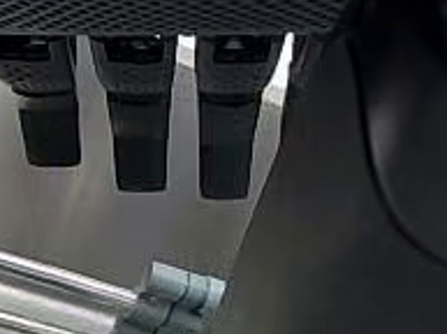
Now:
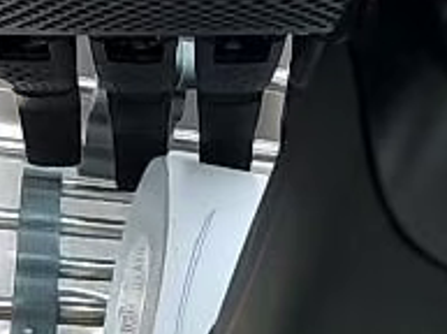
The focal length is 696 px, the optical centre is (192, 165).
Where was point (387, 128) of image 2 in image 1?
on the gripper
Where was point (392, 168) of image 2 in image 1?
on the gripper
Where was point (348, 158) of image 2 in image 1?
on the gripper
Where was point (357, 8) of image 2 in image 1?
on the gripper
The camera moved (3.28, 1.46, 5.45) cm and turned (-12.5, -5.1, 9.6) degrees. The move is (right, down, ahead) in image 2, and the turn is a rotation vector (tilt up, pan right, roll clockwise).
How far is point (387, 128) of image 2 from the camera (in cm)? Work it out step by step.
Match in image 1: it moves with the camera, so can't triangulate
Depth ≈ 5.8 cm
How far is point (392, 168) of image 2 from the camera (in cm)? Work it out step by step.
Match in image 1: it moves with the camera, so can't triangulate
Depth ≈ 5.9 cm
